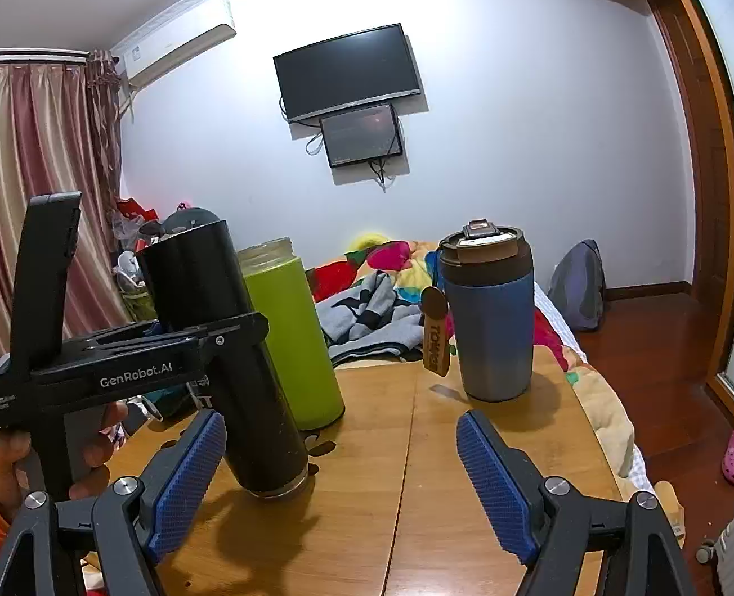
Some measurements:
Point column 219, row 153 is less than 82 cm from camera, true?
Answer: no
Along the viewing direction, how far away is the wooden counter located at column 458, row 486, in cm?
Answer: 21.8 cm.
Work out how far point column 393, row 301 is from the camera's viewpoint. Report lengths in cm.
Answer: Point column 393, row 301 sits about 85.6 cm away.
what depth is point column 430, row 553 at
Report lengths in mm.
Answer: The camera is 169 mm from point column 430, row 553.
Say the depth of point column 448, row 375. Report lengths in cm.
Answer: Estimated at 36.4 cm.
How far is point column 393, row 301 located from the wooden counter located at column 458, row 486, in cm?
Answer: That's roughly 65.0 cm.
